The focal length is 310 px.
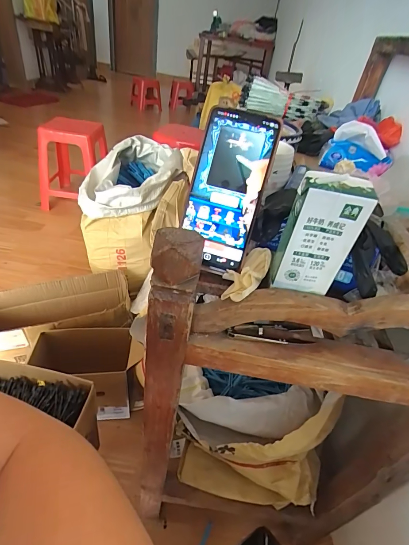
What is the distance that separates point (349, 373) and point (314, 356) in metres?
0.039

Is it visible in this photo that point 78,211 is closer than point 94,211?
No

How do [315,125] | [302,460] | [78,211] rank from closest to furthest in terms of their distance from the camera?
[302,460] < [315,125] < [78,211]

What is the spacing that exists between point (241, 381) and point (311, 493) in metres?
0.239

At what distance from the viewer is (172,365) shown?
0.355 meters

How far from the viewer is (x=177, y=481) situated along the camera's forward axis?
65.2cm

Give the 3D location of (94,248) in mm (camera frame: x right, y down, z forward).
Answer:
(-370, -80, 1049)

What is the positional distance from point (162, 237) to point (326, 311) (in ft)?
0.561

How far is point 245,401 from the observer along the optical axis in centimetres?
50.5

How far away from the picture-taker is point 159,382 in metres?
0.379

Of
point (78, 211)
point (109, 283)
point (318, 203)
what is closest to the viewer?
point (318, 203)

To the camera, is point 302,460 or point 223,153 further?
point 302,460

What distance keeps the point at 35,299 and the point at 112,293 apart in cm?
24.6

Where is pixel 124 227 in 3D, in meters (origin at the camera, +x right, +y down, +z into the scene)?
(-0.263, -0.148, 1.016)

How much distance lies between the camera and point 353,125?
2.251 feet

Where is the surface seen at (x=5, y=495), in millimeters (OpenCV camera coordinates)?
(-124, 140, 194)

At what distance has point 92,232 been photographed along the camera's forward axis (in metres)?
1.029

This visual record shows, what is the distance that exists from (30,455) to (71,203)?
197.7 centimetres

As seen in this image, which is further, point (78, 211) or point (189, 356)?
point (78, 211)

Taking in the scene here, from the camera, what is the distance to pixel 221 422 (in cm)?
49.3

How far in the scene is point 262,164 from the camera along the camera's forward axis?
1.046ft

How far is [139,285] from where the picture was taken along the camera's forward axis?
1.138m

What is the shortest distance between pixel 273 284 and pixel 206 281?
0.072 meters
